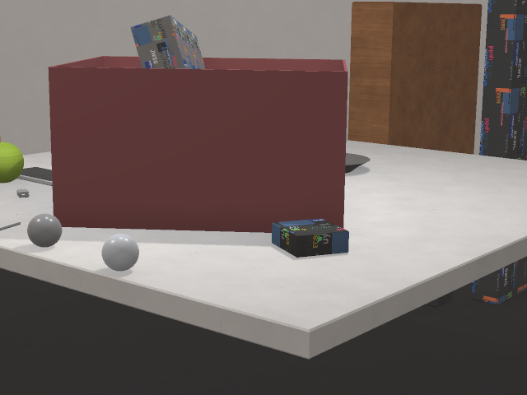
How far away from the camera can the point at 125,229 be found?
128.8cm

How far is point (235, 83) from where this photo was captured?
1.240 m

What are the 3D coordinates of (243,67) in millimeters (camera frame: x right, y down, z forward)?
(-33, -212, 1530)

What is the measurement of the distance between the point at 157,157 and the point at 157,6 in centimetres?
309.3

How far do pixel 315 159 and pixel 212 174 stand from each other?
14.2 cm

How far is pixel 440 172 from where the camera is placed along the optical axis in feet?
5.803

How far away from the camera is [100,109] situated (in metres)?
1.260

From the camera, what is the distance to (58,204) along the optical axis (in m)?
1.290

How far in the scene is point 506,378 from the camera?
2338 mm

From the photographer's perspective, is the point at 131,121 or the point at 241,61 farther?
the point at 241,61

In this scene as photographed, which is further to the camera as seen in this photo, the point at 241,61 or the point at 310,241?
the point at 241,61

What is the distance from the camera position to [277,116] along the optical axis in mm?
1244

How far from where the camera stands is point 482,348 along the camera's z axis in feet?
8.358

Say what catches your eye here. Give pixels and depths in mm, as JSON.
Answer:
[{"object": "box", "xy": [310, 237], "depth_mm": 1151}]

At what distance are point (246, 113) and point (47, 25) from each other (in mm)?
3206

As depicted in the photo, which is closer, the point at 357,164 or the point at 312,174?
the point at 312,174

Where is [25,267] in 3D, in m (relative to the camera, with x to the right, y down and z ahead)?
(-0.295, 0.087, 1.161)

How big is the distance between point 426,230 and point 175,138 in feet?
1.210
